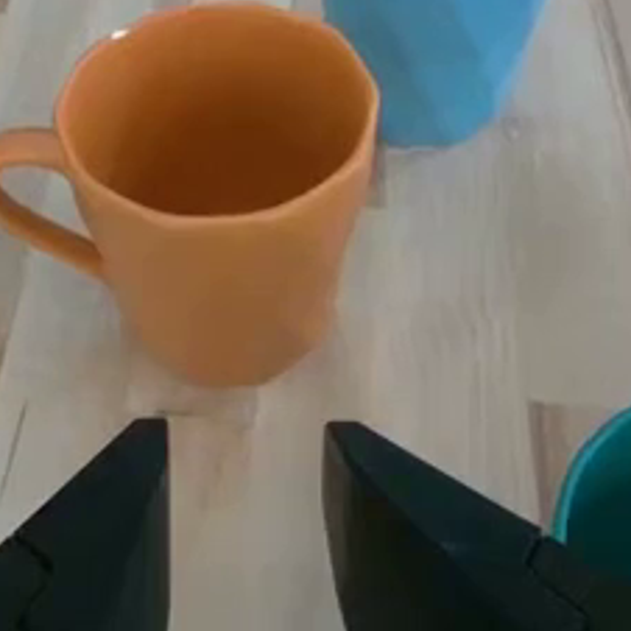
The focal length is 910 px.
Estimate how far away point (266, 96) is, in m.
0.277
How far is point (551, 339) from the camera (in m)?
0.305
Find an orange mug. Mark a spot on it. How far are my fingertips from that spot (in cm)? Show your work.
Where the fingertips would meet: pixel (270, 461), depth ≈ 10.9 cm
Orange mug: pixel (216, 182), depth ≈ 30.7 cm
Ahead = object depth − fingertip depth = 30.7 − 10.9 = 19.8 cm
Right of the fingertips ≈ 0.1 cm
Down from the fingertips ≈ -6.1 cm
Straight-line distance = √(ahead² + right² + down²) = √(19.8² + 0.1² + (-6.1)²) = 20.7 cm
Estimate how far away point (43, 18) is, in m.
0.423
